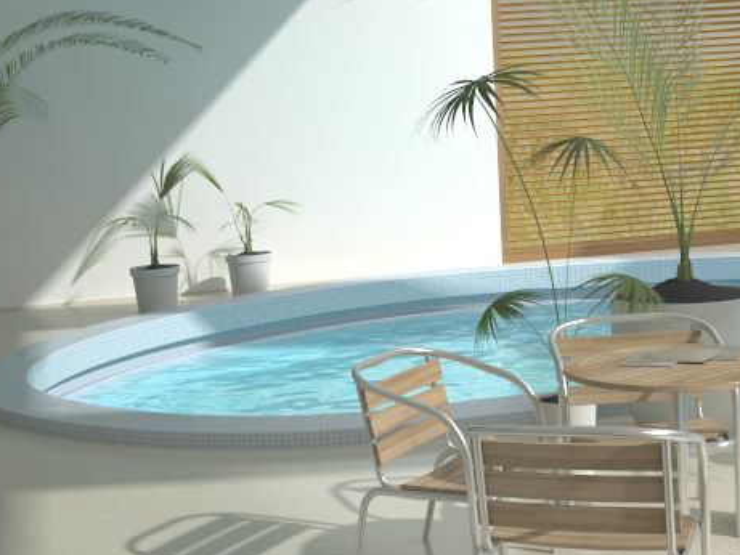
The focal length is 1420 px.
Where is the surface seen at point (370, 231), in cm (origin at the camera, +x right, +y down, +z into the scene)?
(0, -42, 1303)

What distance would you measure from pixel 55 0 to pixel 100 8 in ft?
1.26

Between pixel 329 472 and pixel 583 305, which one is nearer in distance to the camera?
pixel 329 472

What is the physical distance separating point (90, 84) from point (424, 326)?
3.59 m

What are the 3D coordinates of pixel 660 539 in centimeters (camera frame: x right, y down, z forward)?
(79, 71, 387)

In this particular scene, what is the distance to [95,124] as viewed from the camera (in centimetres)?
1236

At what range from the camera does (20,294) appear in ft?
40.6

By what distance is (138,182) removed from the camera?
1250 cm

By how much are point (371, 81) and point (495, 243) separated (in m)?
1.90

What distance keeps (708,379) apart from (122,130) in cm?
895

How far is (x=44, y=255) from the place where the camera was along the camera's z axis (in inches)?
487

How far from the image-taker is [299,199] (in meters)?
12.9

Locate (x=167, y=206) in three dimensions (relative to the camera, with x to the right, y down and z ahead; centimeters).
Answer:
(-179, -63, 1258)

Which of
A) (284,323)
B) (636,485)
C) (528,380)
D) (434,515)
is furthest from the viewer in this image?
(284,323)

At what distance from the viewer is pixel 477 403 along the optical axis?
7.07m

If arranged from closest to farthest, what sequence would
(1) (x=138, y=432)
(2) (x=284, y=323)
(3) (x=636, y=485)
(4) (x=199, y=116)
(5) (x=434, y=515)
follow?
(3) (x=636, y=485)
(5) (x=434, y=515)
(1) (x=138, y=432)
(2) (x=284, y=323)
(4) (x=199, y=116)

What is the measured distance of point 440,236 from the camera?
13.2m

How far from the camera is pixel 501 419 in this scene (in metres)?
6.83

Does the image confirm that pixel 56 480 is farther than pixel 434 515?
Yes

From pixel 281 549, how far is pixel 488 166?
333 inches

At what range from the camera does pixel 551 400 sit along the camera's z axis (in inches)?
232

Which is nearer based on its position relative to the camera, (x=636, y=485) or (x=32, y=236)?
(x=636, y=485)

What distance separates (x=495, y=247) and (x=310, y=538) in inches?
326
